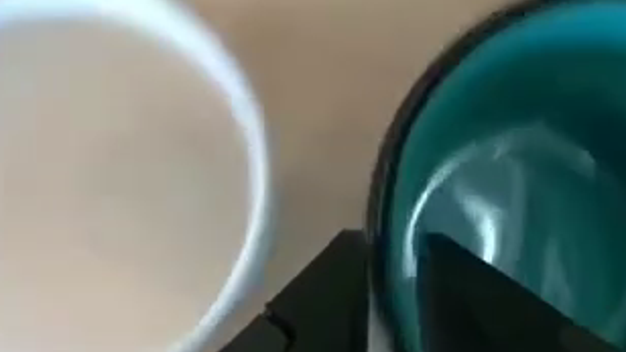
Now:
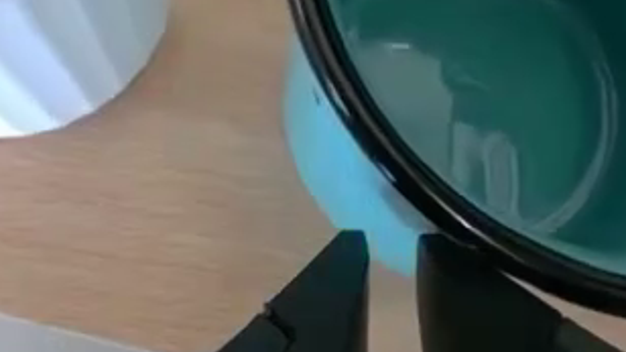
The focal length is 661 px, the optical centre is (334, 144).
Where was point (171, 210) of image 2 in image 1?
hidden
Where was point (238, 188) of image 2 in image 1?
hidden
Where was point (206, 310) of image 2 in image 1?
out of view
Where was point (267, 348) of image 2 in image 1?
on the gripper
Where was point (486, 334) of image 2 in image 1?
on the gripper
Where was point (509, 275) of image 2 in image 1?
on the gripper
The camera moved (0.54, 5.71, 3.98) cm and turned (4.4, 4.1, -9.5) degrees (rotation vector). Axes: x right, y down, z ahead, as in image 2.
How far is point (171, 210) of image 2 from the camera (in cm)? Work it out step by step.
Same point in image 1: hidden, so can't triangulate
Depth ≈ 18.5 cm
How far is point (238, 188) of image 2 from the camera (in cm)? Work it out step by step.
Same point in image 1: hidden, so can't triangulate
Depth ≈ 19.3 cm
